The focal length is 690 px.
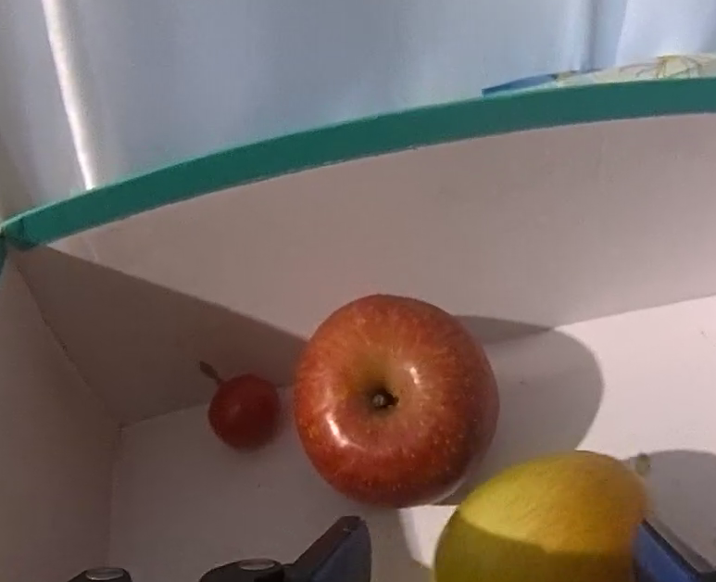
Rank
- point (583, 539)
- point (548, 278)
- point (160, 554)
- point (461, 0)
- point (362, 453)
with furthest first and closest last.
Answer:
point (461, 0) > point (548, 278) > point (160, 554) > point (362, 453) > point (583, 539)

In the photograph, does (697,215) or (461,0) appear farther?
(461,0)

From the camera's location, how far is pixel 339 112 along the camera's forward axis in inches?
16.15

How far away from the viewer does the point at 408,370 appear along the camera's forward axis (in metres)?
0.203

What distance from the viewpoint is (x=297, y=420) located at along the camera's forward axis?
210mm

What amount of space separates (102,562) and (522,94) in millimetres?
212

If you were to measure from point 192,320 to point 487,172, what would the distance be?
0.114 m

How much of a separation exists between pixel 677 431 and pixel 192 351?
18.1 centimetres

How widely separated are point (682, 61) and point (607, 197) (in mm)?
230

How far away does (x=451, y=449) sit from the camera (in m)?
0.198

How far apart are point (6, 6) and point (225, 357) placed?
0.222 meters

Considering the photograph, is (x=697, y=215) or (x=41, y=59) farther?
(x=41, y=59)

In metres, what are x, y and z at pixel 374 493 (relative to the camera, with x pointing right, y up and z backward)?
(0.004, -0.060, -0.203)

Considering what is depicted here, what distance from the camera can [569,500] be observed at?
0.155 m

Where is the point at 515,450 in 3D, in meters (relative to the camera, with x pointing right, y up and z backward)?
(0.055, -0.056, -0.235)

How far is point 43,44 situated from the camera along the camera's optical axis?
322mm

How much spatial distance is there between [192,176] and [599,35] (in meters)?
0.326

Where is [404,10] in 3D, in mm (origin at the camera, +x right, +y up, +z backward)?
(21, 161, -375)

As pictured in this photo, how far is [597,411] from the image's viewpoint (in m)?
0.240

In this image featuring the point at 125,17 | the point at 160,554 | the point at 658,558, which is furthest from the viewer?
the point at 125,17

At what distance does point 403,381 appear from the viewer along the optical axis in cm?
20.3

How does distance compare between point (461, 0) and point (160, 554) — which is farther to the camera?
point (461, 0)

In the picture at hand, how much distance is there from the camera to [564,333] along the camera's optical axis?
10.57 inches
